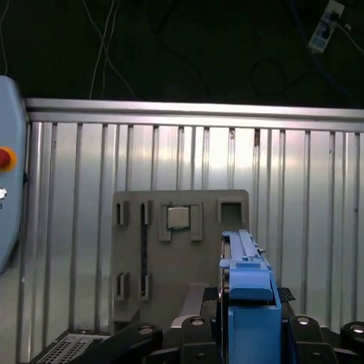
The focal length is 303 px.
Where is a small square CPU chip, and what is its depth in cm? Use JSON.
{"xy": [177, 217], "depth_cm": 45.3}
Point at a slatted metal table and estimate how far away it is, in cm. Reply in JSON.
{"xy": [348, 228], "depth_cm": 47.7}
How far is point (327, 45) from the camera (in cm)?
132.2
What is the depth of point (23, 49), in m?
1.317
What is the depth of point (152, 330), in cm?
10.7
